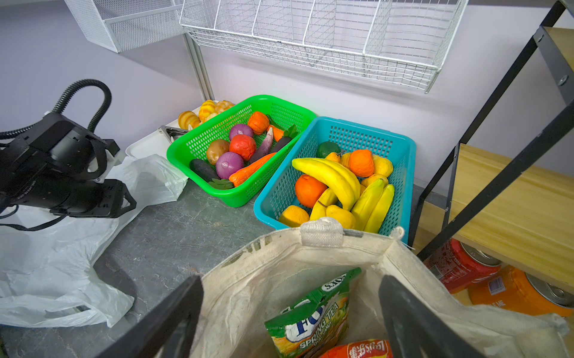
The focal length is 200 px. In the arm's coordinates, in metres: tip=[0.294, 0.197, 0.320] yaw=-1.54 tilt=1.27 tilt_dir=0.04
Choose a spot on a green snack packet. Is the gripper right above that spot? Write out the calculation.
Green snack packet: at (308, 328)
Spot straight below the gripper: (293, 349)
Offset right in the image ≈ 0.018 m
Offset up in the image ≈ 0.016 m
Image right, in the arm's axes = (cos(yaw), sin(yaw)) = (cos(-1.54), sin(-1.54)) = (0.031, -1.000)
Image up, in the arm's axes = (-sin(yaw), cos(yaw)) = (1.000, 0.031)
Move = offset right × image right + offset up × image up = 0.018 × (0.031, -1.000) + 0.016 × (1.000, 0.031) = (0.017, -0.018) m
New position = tip + move = (0.294, 0.197) + (0.017, -0.018) = (0.311, 0.179) m
Distance to move = √(0.017² + (-0.018)²) = 0.025 m
Lined up (within 0.02 m)? 0.025 ≥ 0.02, so no
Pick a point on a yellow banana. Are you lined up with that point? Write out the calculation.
Yellow banana: at (375, 220)
Spot straight below the gripper: (293, 349)
Offset right in the image ≈ 0.171 m
Offset up in the image ≈ 0.198 m
Image right, in the arm's axes = (cos(yaw), sin(yaw)) = (cos(-1.54), sin(-1.54)) = (0.031, -1.000)
Image up, in the arm's axes = (-sin(yaw), cos(yaw)) = (1.000, 0.031)
Move = offset right × image right + offset up × image up = 0.171 × (0.031, -1.000) + 0.198 × (1.000, 0.031) = (0.203, -0.165) m
New position = tip + move = (0.294, 0.197) + (0.203, -0.165) = (0.497, 0.032) m
Distance to move = √(0.203² + (-0.165)²) = 0.262 m
Lined up (within 0.02 m)? 0.262 ≥ 0.02, so no
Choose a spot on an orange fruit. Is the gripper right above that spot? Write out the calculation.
Orange fruit: at (309, 188)
Spot straight below the gripper: (293, 349)
Offset right in the image ≈ 0.041 m
Offset up in the image ≈ 0.268 m
Image right, in the arm's axes = (cos(yaw), sin(yaw)) = (cos(-1.54), sin(-1.54)) = (0.031, -1.000)
Image up, in the arm's axes = (-sin(yaw), cos(yaw)) = (1.000, 0.031)
Move = offset right × image right + offset up × image up = 0.041 × (0.031, -1.000) + 0.268 × (1.000, 0.031) = (0.269, -0.033) m
New position = tip + move = (0.294, 0.197) + (0.269, -0.033) = (0.563, 0.164) m
Distance to move = √(0.269² + (-0.033)²) = 0.271 m
Lined up (within 0.02 m)? 0.271 ≥ 0.02, so no
